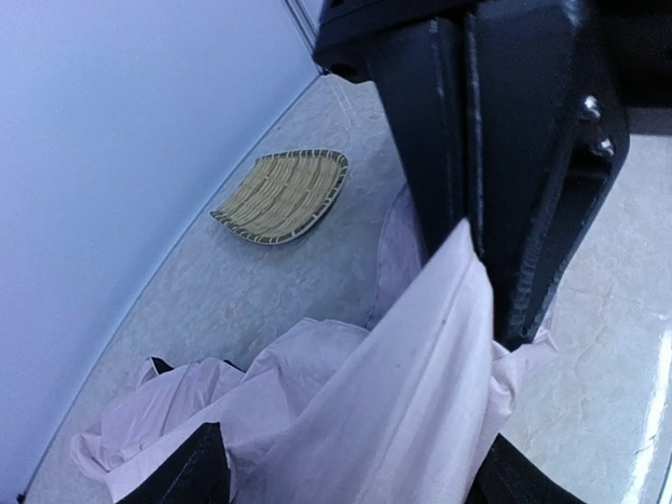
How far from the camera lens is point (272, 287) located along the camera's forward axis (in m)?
0.456

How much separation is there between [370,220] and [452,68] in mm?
390

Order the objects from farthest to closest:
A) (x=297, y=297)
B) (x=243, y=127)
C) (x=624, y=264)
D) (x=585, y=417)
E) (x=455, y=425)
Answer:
(x=243, y=127) > (x=297, y=297) > (x=624, y=264) > (x=585, y=417) > (x=455, y=425)

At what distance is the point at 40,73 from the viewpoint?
0.398 m

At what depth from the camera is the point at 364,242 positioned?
0.439 meters

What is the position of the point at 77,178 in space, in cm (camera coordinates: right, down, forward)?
(-39.8, -11.3, 48.6)

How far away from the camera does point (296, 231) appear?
1.473ft

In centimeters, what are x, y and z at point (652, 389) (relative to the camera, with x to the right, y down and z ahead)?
(24.5, 10.6, 21.0)

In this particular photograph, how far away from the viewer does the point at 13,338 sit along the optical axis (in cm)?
42.6

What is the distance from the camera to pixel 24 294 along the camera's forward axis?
1.437ft

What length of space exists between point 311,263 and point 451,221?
0.384m

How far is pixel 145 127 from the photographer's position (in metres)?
0.562

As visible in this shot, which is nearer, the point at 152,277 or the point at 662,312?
the point at 662,312

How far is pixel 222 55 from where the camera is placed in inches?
25.55

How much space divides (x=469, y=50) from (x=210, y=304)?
478mm

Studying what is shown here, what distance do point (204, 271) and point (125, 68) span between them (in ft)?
1.188

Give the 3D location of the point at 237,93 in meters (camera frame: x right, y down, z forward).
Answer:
(-0.196, -0.316, 0.699)

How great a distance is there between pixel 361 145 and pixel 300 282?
0.245 m

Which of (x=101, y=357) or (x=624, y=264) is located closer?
(x=624, y=264)

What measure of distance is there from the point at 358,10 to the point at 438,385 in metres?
0.083

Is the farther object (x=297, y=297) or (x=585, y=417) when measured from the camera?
(x=297, y=297)

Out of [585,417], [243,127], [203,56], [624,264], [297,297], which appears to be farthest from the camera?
[243,127]

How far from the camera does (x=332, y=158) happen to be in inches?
20.35
